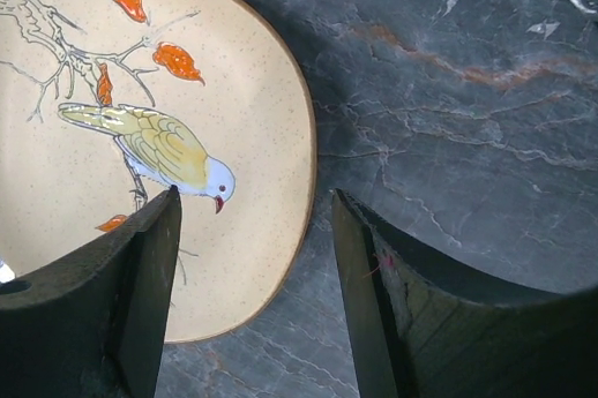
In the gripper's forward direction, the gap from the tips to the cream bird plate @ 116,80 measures 9 centimetres.
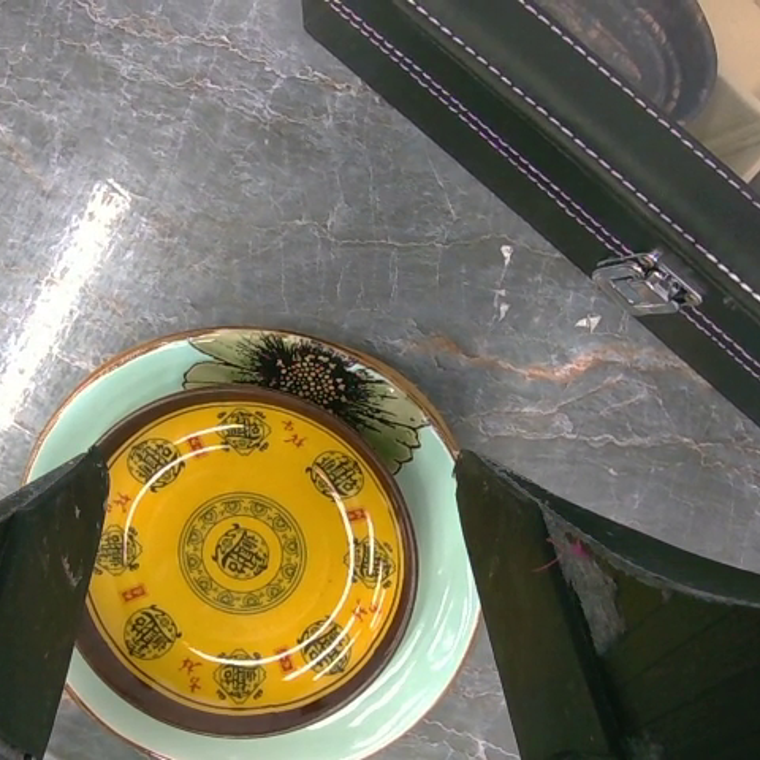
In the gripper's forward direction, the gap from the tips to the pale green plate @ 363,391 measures 8 centimetres.
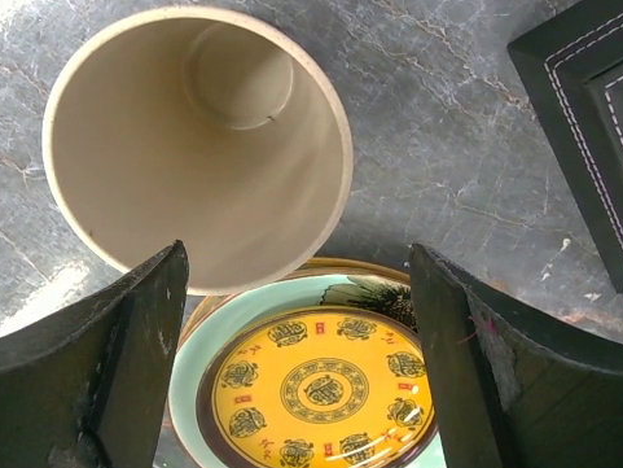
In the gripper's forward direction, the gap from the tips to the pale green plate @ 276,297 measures 5 centimetres.
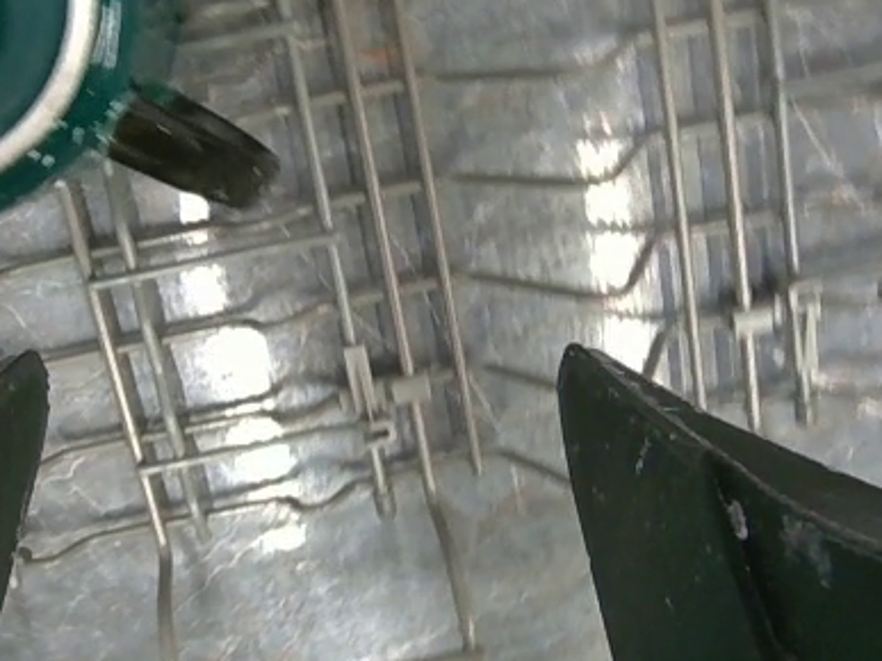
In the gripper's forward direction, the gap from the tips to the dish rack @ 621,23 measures 13 centimetres.
